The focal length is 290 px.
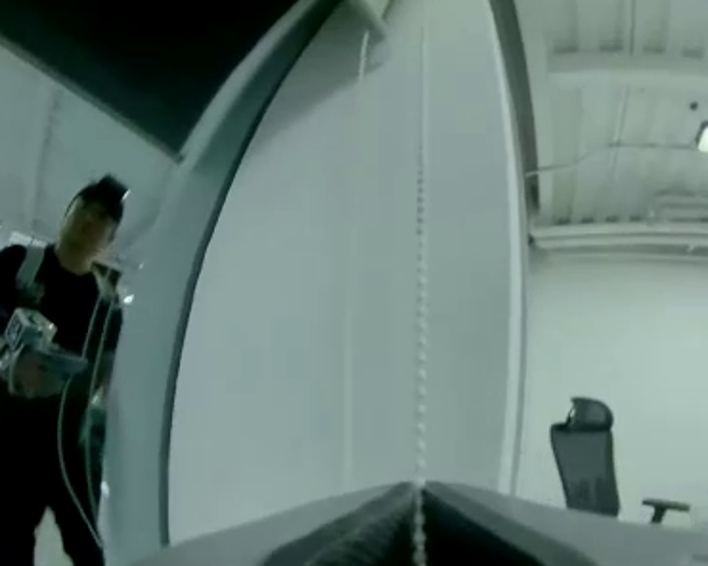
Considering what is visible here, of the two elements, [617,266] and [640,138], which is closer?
[640,138]

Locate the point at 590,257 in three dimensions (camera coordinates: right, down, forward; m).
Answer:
(1.921, -0.303, 1.937)

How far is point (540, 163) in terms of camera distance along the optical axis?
59.60 inches

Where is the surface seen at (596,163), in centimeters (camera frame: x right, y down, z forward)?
(155.7, -89.6, 151.8)

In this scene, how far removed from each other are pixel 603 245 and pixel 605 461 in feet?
5.47

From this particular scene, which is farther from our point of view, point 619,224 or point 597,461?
point 619,224

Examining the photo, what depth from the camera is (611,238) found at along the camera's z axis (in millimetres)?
1639

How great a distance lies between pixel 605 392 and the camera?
4.924ft

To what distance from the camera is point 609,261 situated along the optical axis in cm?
184.3

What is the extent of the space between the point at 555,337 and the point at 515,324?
7.339 feet

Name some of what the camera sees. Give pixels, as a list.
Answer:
- bead chain [421, 243]

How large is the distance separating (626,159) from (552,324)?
1.32 m

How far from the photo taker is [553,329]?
1.89 m

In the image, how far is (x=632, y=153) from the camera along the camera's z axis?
132.0 cm

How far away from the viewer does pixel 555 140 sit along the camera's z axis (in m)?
1.50

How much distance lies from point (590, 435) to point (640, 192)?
1.87 meters

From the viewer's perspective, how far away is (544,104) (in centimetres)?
117.2

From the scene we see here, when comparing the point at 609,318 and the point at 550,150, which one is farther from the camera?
the point at 609,318
